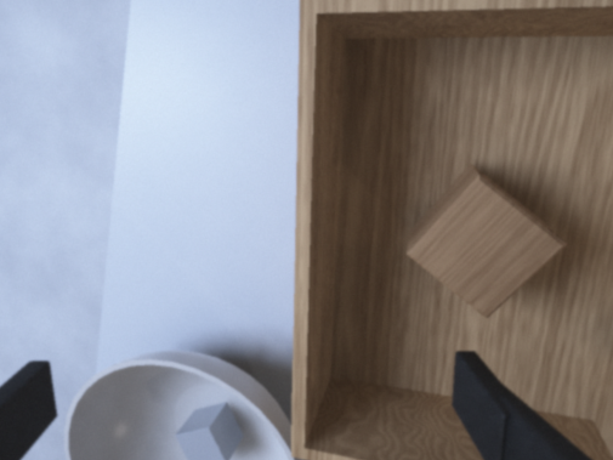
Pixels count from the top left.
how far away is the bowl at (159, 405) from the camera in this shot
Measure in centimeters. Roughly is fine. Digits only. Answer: 30
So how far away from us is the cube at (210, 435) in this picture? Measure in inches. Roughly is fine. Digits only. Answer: 11
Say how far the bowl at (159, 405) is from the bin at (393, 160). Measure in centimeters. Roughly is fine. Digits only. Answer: 22
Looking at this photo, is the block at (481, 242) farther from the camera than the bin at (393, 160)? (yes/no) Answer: No.
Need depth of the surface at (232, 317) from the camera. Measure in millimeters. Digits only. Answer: 278
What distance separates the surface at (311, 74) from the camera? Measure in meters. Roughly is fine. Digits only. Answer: 0.17
